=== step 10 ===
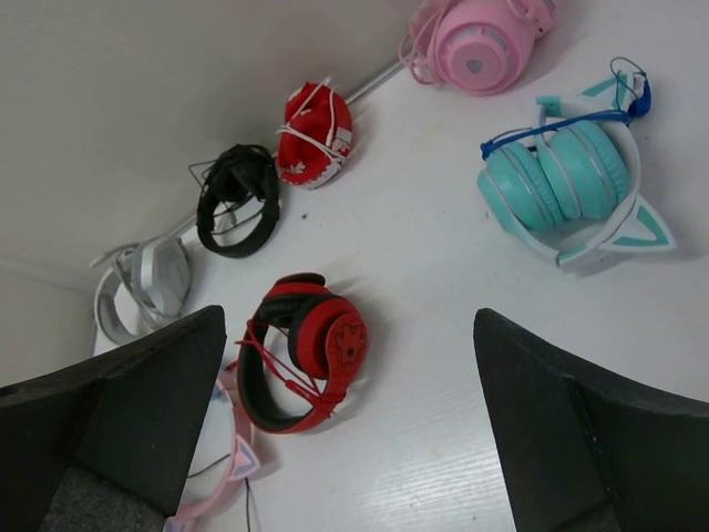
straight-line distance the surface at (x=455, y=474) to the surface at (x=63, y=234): 0.85 m.
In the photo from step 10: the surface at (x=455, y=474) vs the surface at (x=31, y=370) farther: The surface at (x=31, y=370).
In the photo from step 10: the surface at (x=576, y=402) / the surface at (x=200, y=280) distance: 0.73 m.
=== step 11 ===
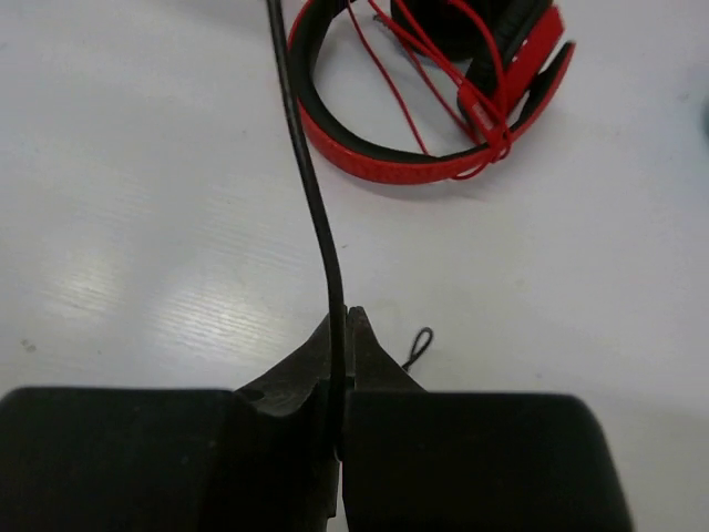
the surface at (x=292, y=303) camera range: 0.27 m.
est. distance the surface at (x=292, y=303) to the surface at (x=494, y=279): 0.14 m.
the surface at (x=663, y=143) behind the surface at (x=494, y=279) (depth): 0.06 m.
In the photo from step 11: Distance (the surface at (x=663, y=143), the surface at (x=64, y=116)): 0.45 m.
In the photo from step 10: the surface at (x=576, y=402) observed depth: 0.08 m.
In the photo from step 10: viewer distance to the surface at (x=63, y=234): 0.85 m.
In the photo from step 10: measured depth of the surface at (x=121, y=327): 0.74 m.
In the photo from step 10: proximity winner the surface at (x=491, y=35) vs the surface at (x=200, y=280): The surface at (x=491, y=35).
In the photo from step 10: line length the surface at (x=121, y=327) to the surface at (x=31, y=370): 0.27 m.
